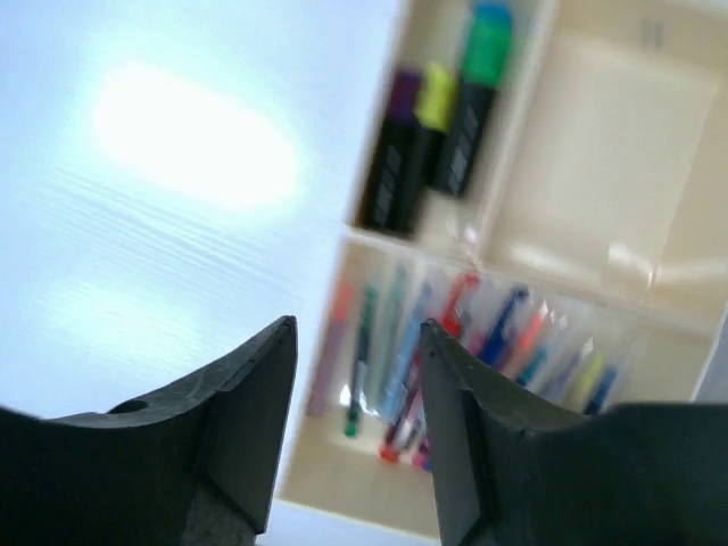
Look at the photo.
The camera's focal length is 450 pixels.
For this image, is the camera closer to the surface at x=303, y=109 or not, when compared with the surface at x=174, y=447? (Y/N)
=> N
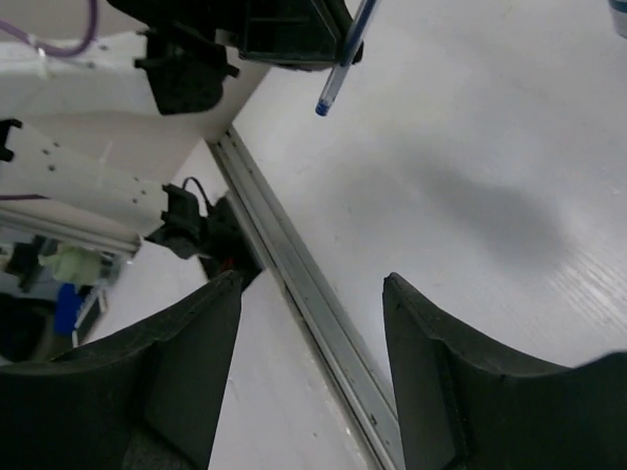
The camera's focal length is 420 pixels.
For this image, is the camera closer to the surface at x=246, y=328 or not, when compared with the surface at x=407, y=341? (Y/N)
=> N
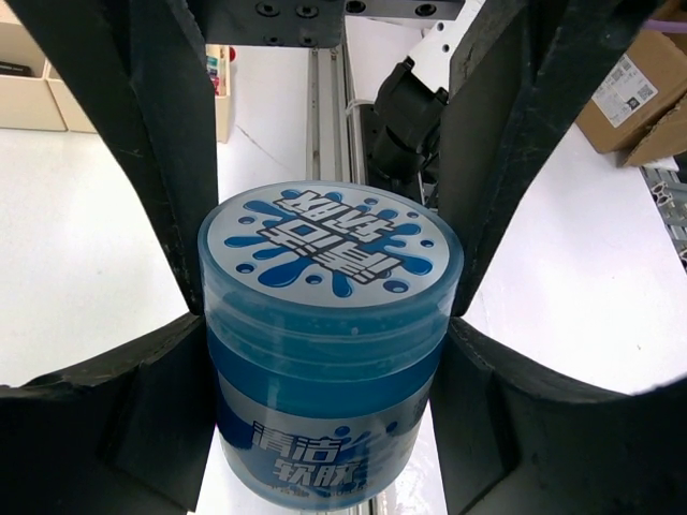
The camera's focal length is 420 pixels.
For this image, is the camera closer to the surface at x=210, y=485 or not, when compared with the surface at x=282, y=151? (Y/N)
=> Y
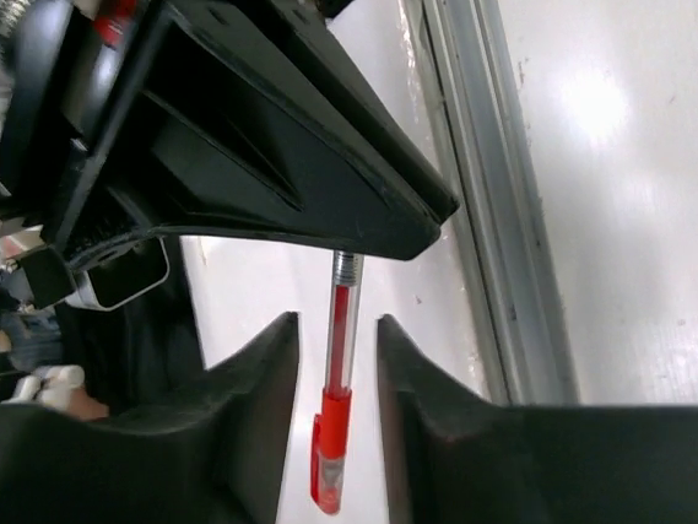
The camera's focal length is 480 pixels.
For this image, is the camera closer to the surface at x=683, y=252 or not, when compared with the surface at x=325, y=112? (Y/N)
=> N
